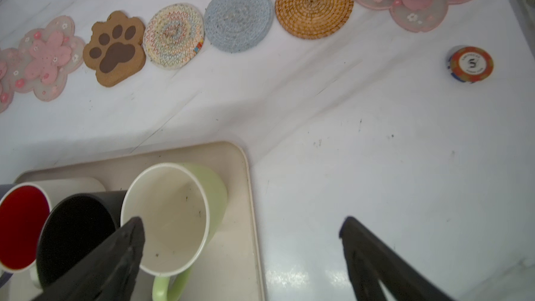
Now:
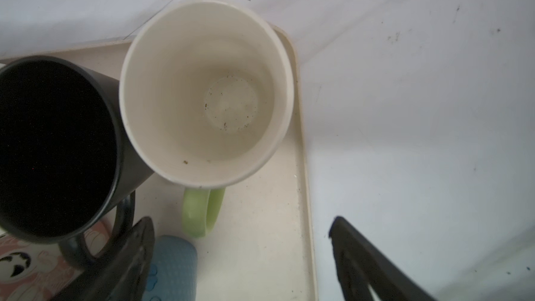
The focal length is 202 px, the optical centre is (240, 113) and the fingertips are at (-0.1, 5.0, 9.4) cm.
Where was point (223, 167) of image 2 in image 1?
[182, 256]
